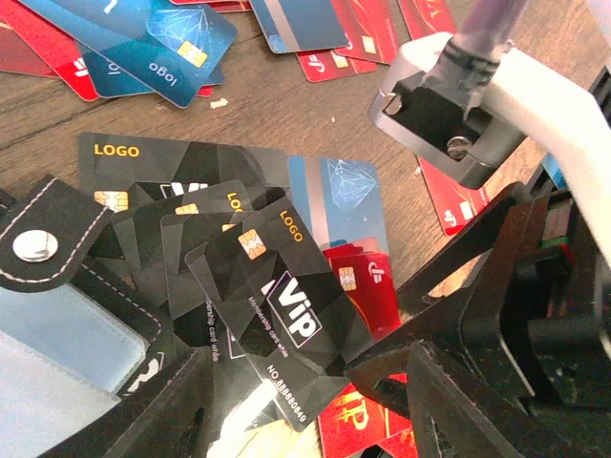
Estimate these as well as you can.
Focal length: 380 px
the surface at (329, 276) to the surface at (516, 315) depth separation (centimeters) = 8
proximity winner the surface at (354, 394) vs the surface at (121, 243) = surface at (121, 243)
the surface at (431, 228) camera depth (centimeters) = 22
the surface at (405, 268) distance from viewpoint (centimeters) = 20
camera depth of the surface at (185, 232) (centimeters) = 15
range the surface at (354, 394) to the surface at (405, 268) (centimeters) = 7
